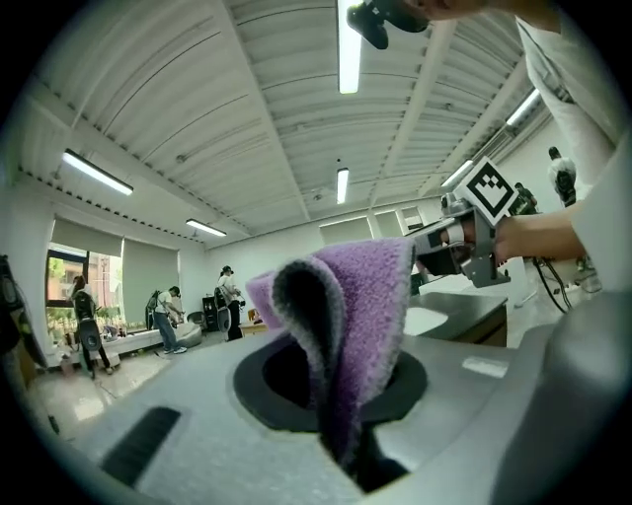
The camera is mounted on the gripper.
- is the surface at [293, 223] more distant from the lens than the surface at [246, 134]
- yes
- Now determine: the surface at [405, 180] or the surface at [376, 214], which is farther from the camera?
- the surface at [376, 214]
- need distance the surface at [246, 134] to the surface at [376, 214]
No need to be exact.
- 4.0m
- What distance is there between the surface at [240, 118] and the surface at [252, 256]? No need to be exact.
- 3.7m
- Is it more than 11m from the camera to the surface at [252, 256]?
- no
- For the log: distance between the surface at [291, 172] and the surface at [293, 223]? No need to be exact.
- 2.2m
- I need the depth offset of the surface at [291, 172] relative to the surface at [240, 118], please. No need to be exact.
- 1.0m
